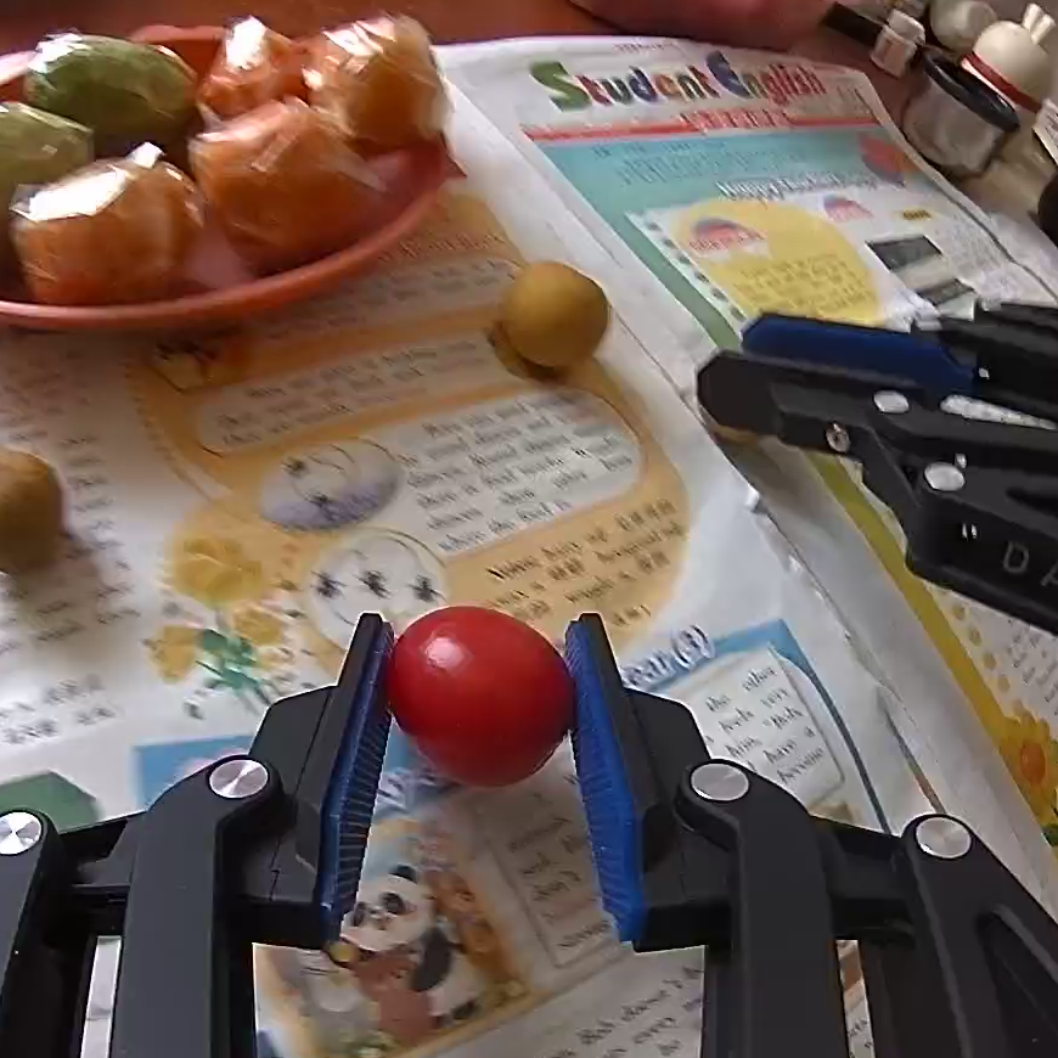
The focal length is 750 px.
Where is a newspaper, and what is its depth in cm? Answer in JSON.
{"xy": [735, 187], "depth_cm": 26.6}
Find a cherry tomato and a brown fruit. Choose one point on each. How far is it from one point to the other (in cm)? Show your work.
Cherry tomato: at (478, 686), depth ≈ 10.4 cm
Brown fruit: at (5, 500), depth ≈ 11.8 cm
Offset across the image ≈ 9.0 cm
Depth offset = 11.8 − 10.4 = 1.4 cm
Distance = √(offset across the image² + depth offset²) = √(9.0² + 1.4²) = 9.1 cm
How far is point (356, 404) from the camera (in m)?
0.168
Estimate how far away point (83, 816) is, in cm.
10.7
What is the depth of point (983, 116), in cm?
30.7
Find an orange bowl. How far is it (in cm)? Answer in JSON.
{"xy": [417, 170], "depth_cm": 18.1}
